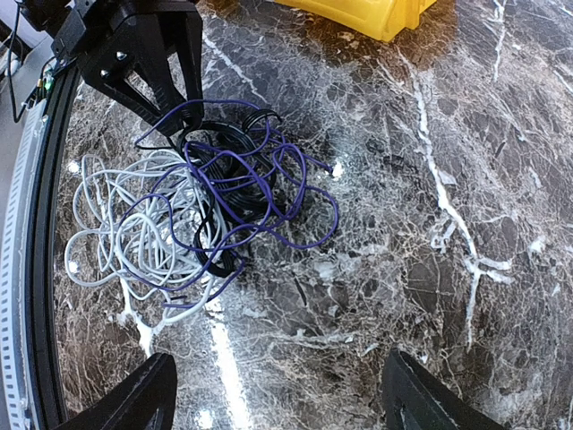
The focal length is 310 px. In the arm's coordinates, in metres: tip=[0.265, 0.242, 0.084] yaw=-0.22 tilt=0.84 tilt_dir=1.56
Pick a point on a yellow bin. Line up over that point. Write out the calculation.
Yellow bin: pixel (379, 18)
Going straight down, the gripper lands at: (310, 353)
Offset right in the image ≈ 0.068 m
Offset up in the image ≈ 0.212 m
Image right, in the arm's axes = (cos(yaw), sin(yaw)) = (cos(-0.22), sin(-0.22)) = (0.976, -0.218)
Image up, in the arm's axes = (-sin(yaw), cos(yaw)) = (0.218, 0.976)
Move = offset right * image right + offset up * image up = 0.068 * (0.976, -0.218) + 0.212 * (0.218, 0.976) = (0.113, 0.192) m
New position = tip + move = (0.265, 0.242) + (0.113, 0.192) = (0.378, 0.434) m
Distance to move = sqrt(0.113^2 + 0.192^2) = 0.223 m
Lined up already (within 0.02 m)? 0.223 >= 0.02, so no
